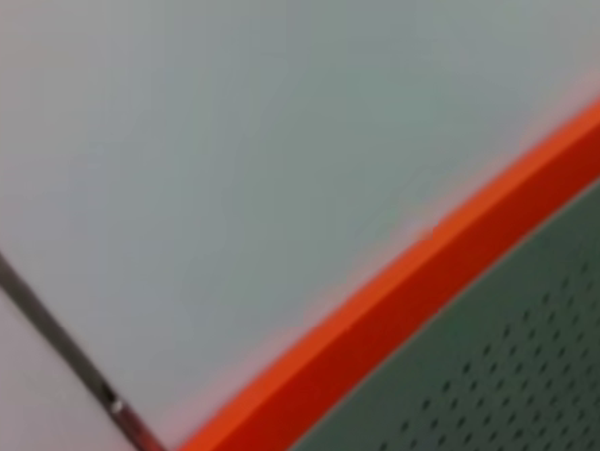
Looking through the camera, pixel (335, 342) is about 24.3 centimeters away.
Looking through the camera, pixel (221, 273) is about 22.5 centimeters away.
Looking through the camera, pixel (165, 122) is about 20.3 centimeters away.
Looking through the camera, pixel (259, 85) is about 21.2 centimeters away.
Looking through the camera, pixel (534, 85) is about 26.4 centimeters away.
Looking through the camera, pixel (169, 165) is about 20.7 centimeters away.
